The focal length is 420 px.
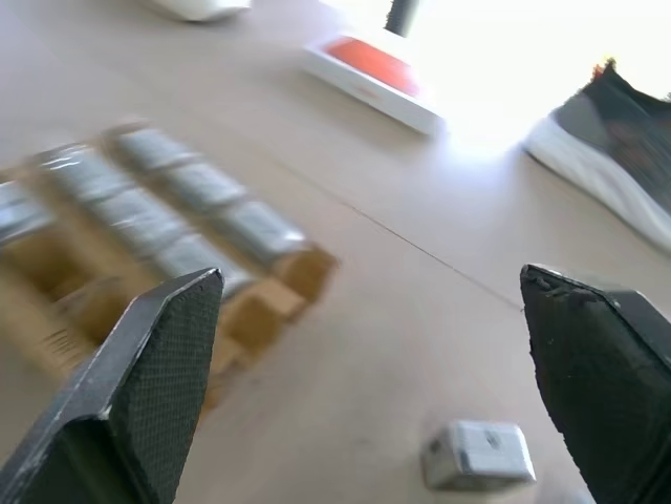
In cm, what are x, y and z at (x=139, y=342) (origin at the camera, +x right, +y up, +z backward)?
(-2.9, -1.4, -6.3)

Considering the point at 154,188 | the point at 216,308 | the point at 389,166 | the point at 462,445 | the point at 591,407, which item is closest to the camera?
the point at 591,407

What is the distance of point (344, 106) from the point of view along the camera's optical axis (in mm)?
469

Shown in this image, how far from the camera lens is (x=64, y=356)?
175mm

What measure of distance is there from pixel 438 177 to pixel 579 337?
1.165 feet

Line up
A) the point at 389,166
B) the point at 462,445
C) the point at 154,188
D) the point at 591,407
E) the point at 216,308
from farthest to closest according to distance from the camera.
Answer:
1. the point at 389,166
2. the point at 154,188
3. the point at 462,445
4. the point at 216,308
5. the point at 591,407

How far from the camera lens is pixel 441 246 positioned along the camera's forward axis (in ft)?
1.133

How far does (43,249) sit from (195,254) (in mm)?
75

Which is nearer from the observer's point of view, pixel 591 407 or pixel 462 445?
pixel 591 407

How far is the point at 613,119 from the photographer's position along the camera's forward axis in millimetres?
401

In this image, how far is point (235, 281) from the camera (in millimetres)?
214

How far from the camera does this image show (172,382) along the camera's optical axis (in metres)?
0.071

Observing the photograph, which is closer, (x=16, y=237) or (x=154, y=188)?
(x=16, y=237)

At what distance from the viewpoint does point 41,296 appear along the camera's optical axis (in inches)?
7.74

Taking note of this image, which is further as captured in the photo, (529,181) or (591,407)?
(529,181)

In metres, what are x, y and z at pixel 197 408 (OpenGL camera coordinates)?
(-0.027, -0.032, -0.083)

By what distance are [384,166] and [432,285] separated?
146mm

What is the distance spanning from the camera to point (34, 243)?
205mm

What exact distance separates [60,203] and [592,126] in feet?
1.501

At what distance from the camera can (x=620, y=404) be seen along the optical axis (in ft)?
0.211

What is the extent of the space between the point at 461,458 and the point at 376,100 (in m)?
0.355

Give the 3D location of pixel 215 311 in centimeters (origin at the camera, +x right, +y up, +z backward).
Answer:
(-2.8, -1.5, -9.8)

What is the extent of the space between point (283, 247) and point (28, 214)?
0.439ft
